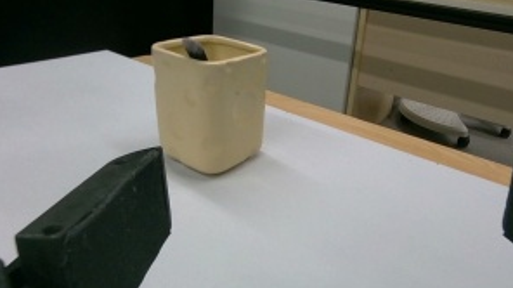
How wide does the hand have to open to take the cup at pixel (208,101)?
3.8 in
